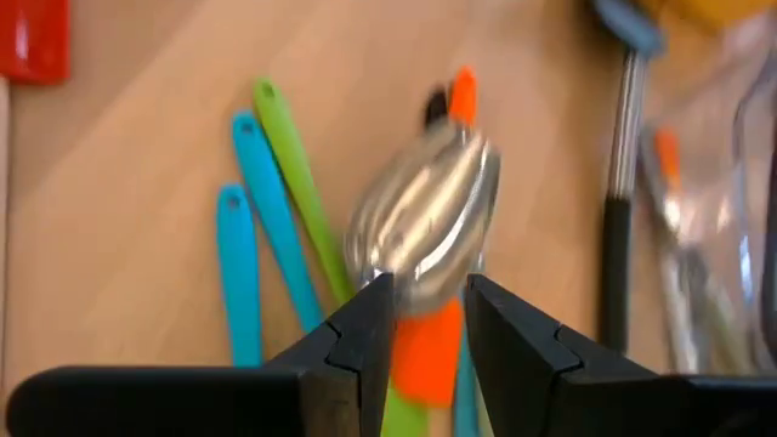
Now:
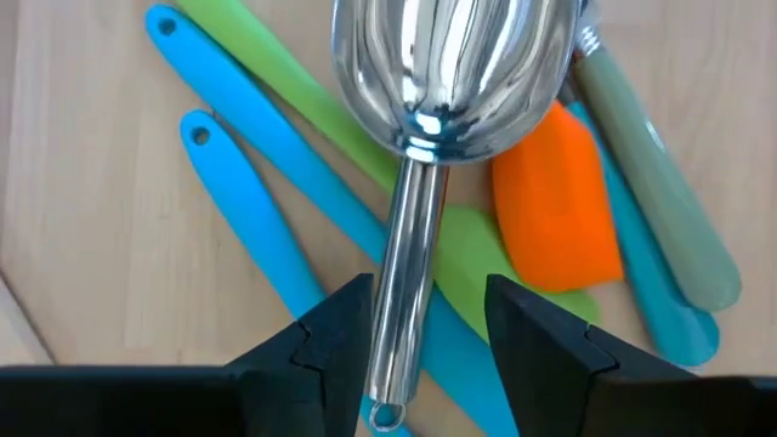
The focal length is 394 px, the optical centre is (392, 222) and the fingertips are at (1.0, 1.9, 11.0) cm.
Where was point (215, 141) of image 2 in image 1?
[242, 209]
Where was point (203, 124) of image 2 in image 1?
[239, 195]
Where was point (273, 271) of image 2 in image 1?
[236, 318]
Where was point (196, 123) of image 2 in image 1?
[235, 192]
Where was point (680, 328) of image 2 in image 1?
out of view
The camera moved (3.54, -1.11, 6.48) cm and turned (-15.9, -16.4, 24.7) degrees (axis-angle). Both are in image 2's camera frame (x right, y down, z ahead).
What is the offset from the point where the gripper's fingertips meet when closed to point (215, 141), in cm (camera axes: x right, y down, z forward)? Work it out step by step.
In image 1: (242, 209)
Lens distortion: small
Without the rotation = (242, 209) rotated by (15.9, 16.4, -24.7) degrees = (341, 142)
Parallax in x = 341 - 215 = 126 px
Pixels from centre = 341 - 392 = -51 px
Depth = (focal length * move right - pixels from centre * move ahead) / parallax = (394 * 3.54 - (-51) * 6.48) / 126 = (1394.76 - (-330.48)) / 126 = 1725.24 / 126 = 13.7 cm
Right of the camera = (x - centre x) * depth / focal length = (215 - 392) * 13.7 / 394 = -6.2 cm
Down from the camera = (y - centre y) * depth / focal length = (141 - 222) * 13.7 / 394 = -2.8 cm
Offset = (right, down, depth) - fingertips = (-6.2, -2.8, 13.7) - (1.0, 1.9, 11.0) = (-7.2, -4.7, 2.7) cm
Would the fingertips close on that exact spot? no
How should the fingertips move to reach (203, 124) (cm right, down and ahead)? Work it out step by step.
In image 1: (239, 195)
Lens distortion: small
Without the rotation = (239, 195) rotated by (15.9, 16.4, -24.7) degrees = (333, 131)
Parallax in x = 333 - 203 = 130 px
Pixels from centre = 333 - 392 = -59 px
Depth = (focal length * move right - pixels from centre * move ahead) / parallax = (394 * 3.54 - (-59) * 6.48) / 130 = (1394.76 - (-382.32)) / 130 = 1777.08 / 130 = 13.7 cm
Right of the camera = (x - centre x) * depth / focal length = (203 - 392) * 13.7 / 394 = -6.6 cm
Down from the camera = (y - centre y) * depth / focal length = (124 - 222) * 13.7 / 394 = -3.4 cm
Offset = (right, down, depth) - fingertips = (-6.6, -3.4, 13.7) - (1.0, 1.9, 11.0) = (-7.6, -5.3, 2.7) cm
Would the fingertips close on that exact spot? no
